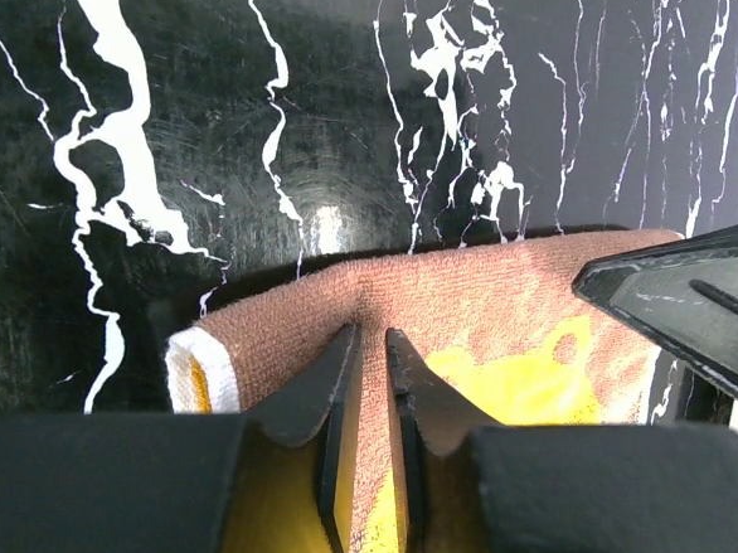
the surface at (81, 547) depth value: 2.9 centimetres
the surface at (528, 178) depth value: 19.7 centimetres
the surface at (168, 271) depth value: 12.1 centimetres
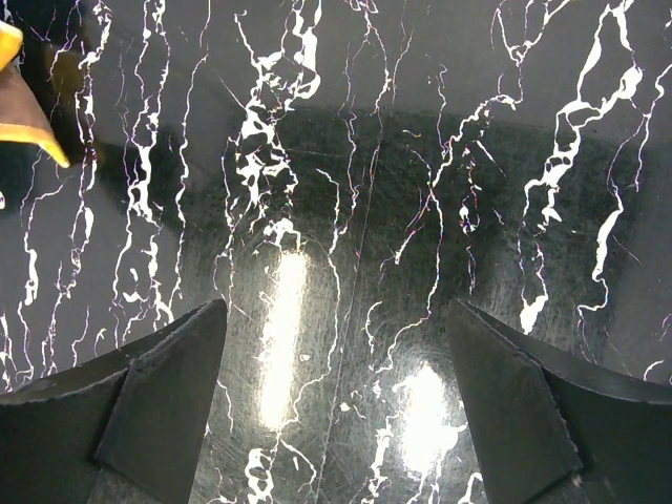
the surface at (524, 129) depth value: 27.9 centimetres
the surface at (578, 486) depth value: 7.1 centimetres
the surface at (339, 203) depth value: 31.0 centimetres
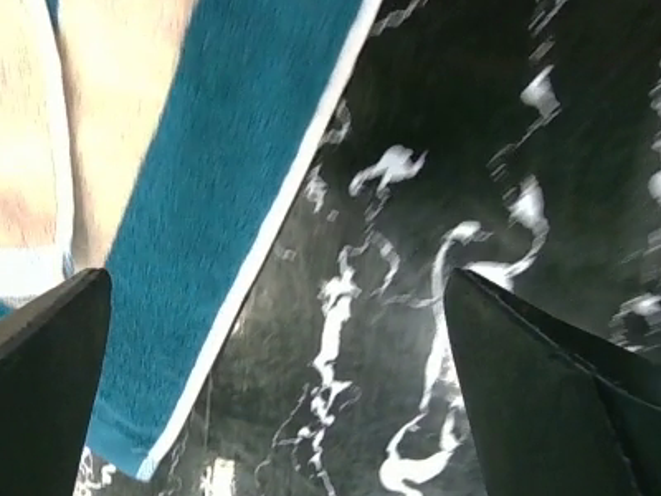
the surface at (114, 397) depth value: 25.0 centimetres
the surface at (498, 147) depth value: 19.2 centimetres
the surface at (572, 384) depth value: 8.9 centimetres
